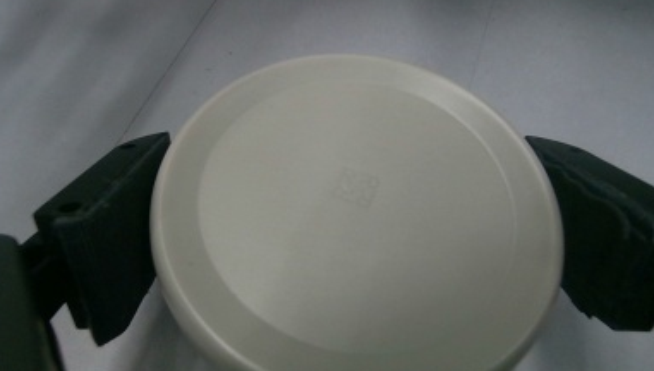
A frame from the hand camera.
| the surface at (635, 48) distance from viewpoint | 14.6 cm. |
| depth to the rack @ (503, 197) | Rack not visible. |
